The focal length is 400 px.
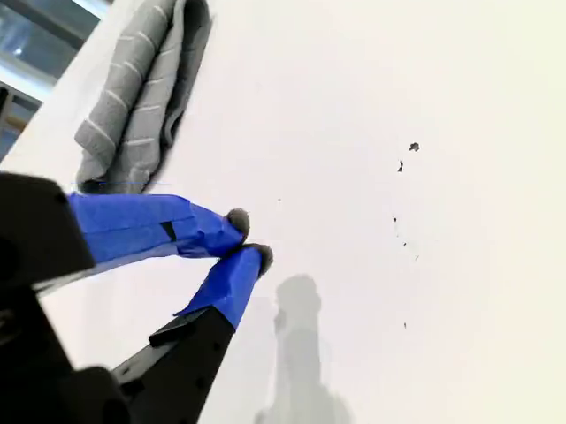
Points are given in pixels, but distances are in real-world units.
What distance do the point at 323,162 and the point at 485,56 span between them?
6.9cm

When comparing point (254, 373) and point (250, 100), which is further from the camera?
point (250, 100)

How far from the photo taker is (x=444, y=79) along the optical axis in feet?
0.471

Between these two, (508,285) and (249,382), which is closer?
(508,285)

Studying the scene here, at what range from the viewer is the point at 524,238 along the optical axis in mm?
109

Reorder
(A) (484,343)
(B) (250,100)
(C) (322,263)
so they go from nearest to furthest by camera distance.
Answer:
(A) (484,343) → (C) (322,263) → (B) (250,100)

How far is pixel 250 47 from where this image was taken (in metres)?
0.248

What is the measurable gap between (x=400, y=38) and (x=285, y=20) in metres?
0.090

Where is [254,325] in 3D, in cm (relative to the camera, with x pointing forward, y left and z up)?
(16.2, 1.3, -4.6)

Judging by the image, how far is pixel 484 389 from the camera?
0.338 feet

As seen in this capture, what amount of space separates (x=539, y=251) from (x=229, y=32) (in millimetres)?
241

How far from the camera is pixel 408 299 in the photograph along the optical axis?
0.124 metres

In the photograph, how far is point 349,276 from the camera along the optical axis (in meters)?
0.141

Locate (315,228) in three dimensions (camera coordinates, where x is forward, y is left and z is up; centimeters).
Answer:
(15.9, -1.1, -0.7)

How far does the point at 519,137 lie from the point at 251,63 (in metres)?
0.165

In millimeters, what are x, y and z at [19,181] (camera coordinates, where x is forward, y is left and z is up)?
(65, 43, 5)

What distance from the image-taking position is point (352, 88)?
173 mm

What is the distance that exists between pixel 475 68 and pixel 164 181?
19.1 cm

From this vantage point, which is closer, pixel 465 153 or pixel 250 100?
pixel 465 153

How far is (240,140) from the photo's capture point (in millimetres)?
217

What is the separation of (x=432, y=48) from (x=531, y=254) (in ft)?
0.287

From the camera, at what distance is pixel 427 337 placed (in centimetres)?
11.7

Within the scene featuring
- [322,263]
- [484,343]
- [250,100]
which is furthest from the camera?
[250,100]
